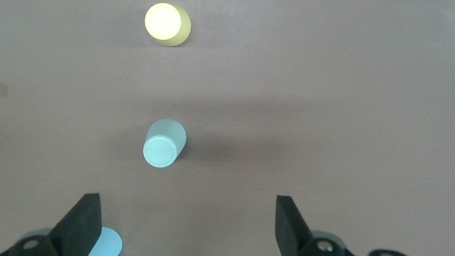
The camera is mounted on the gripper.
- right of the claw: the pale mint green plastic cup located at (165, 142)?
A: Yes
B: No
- B
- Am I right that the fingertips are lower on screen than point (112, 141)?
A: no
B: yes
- B
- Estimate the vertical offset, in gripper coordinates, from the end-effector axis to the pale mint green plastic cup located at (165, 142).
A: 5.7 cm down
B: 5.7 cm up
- A
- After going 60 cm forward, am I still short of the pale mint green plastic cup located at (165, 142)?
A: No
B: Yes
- A
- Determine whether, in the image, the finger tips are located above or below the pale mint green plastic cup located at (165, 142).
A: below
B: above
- A
